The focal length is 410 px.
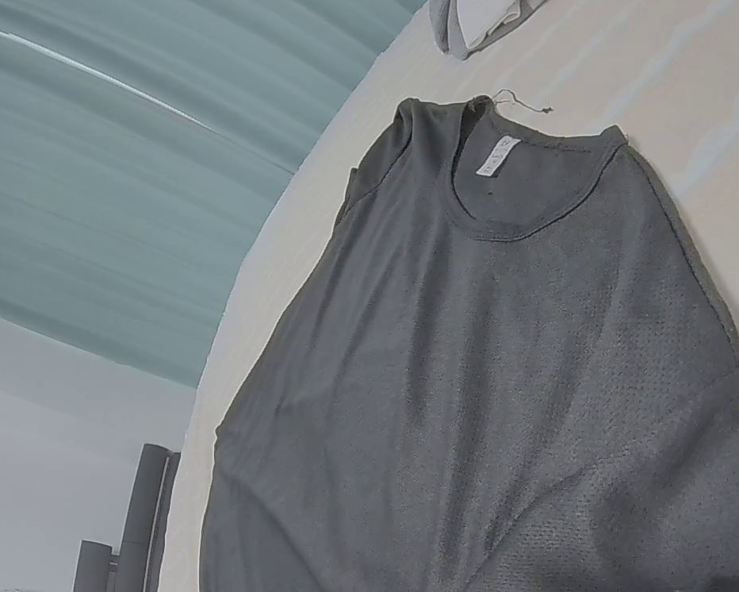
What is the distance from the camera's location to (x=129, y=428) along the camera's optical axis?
2.336m

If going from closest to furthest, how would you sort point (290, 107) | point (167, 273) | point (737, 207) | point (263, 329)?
point (737, 207), point (263, 329), point (290, 107), point (167, 273)

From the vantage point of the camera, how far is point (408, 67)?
70.6 cm

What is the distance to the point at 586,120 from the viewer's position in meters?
0.206

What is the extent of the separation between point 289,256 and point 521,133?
1.774 ft

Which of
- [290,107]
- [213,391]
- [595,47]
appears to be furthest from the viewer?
[290,107]

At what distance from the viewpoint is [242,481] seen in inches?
16.48

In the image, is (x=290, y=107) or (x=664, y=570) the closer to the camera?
(x=664, y=570)

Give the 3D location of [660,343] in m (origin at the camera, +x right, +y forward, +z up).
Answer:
(0.090, 0.108, -0.011)

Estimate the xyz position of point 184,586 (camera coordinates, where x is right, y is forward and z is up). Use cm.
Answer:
(-33.9, 57.0, -45.4)

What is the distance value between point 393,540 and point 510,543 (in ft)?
0.269

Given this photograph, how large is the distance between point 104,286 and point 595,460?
256.0 cm

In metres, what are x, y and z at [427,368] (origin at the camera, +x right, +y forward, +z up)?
(0.031, 0.220, -0.039)

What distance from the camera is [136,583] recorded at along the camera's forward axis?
5.685 feet

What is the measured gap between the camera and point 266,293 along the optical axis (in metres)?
0.799

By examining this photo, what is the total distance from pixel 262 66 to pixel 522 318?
5.552ft

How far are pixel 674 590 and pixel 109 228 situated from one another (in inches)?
92.77

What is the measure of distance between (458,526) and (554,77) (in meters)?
0.285

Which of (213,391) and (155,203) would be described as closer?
(213,391)

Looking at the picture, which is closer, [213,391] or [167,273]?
[213,391]

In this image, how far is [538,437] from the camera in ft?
0.440

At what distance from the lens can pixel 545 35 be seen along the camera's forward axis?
305 mm

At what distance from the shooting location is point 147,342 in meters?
2.467
